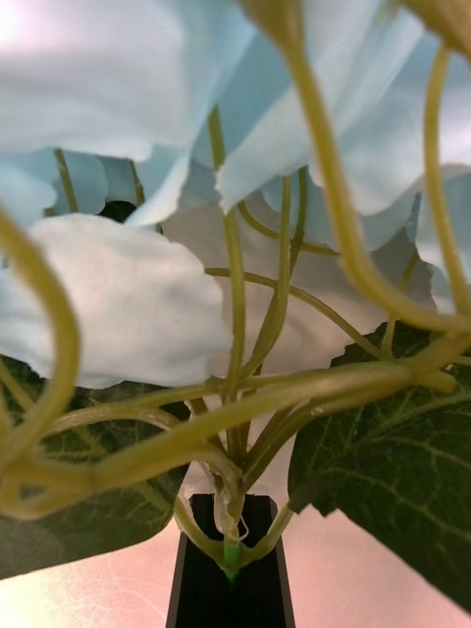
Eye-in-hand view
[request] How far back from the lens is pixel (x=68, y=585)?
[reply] 11.8 cm
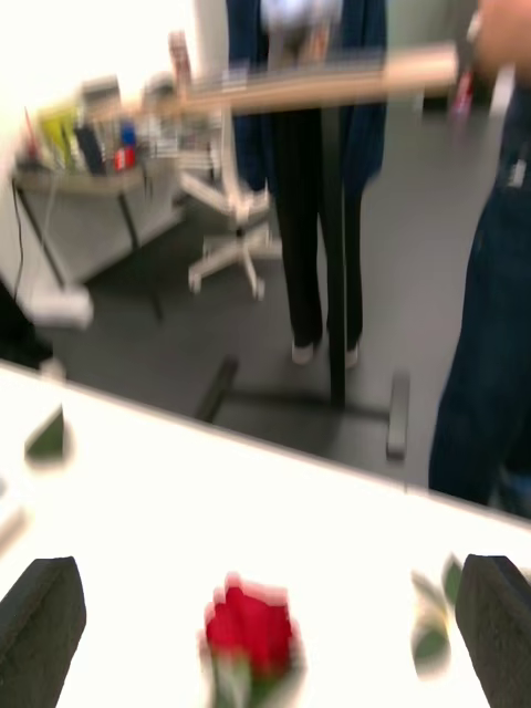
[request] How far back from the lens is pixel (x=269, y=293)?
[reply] 230.1 cm
